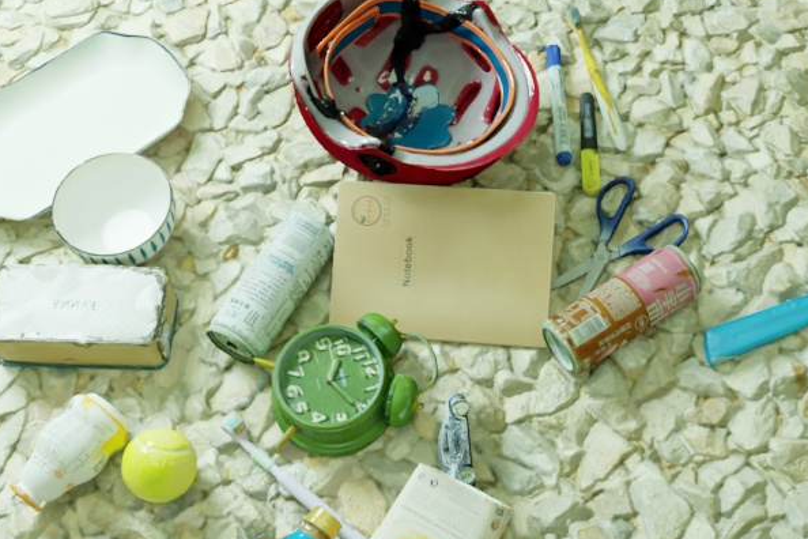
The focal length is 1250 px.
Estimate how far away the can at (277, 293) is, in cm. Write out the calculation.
Endpoints: (321, 211), (226, 353)
Actual span ≈ 16.1 cm
Span in the image = sqrt((321 - 226)^2 + (353 - 211)^2) = 171 px
Depth = focal length * actual span / span in the image = 1250 * 16.1 / 171 = 117.7 cm
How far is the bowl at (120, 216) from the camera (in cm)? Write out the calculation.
Endpoints: (51, 209), (175, 209)
Actual span ≈ 12.1 cm
Span in the image = 175 - 51 = 124 px
Depth = focal length * actual span / span in the image = 1250 * 12.1 / 124 = 122.0 cm
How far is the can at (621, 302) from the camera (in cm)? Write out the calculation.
Endpoints: (553, 356), (692, 263)
Actual span ≈ 15.4 cm
Span in the image = sqrt((692 - 553)^2 + (356 - 263)^2) = 167 px
Depth = focal length * actual span / span in the image = 1250 * 15.4 / 167 = 115.3 cm
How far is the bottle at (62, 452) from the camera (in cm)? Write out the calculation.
Endpoints: (112, 405), (22, 500)
Actual span ≈ 11.6 cm
Span in the image = sqrt((112 - 22)^2 + (500 - 405)^2) = 131 px
Depth = focal length * actual span / span in the image = 1250 * 11.6 / 131 = 110.7 cm
